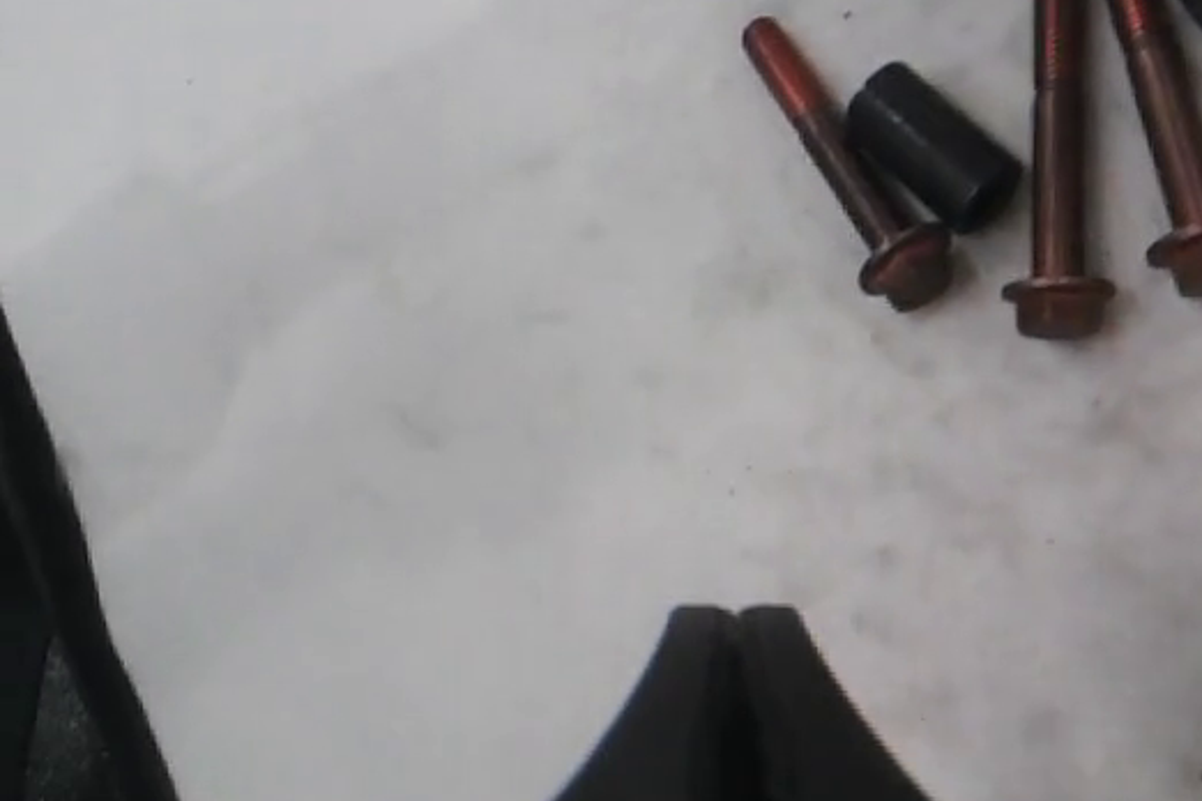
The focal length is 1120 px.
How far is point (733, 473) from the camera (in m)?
0.246
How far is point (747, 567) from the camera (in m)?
0.243
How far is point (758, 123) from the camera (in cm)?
24.6
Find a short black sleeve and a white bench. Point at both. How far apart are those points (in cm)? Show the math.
Short black sleeve: pixel (936, 148), depth ≈ 21.1 cm
White bench: pixel (348, 217), depth ≈ 30.5 cm
Offset in the image plane ≈ 14.3 cm
Depth offset = 30.5 - 21.1 = 9.4 cm
Distance = √(offset in the image plane² + depth offset²) = √(14.3² + 9.4²) = 17.1 cm
